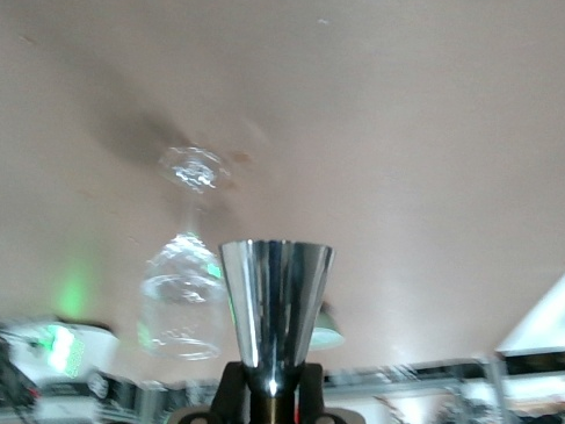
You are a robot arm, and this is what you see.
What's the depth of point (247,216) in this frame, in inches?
Depth: 23 inches.

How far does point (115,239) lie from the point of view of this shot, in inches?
25 inches.

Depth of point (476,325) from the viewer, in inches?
It's about 43 inches away.

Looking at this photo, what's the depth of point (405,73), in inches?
Estimated at 15 inches.

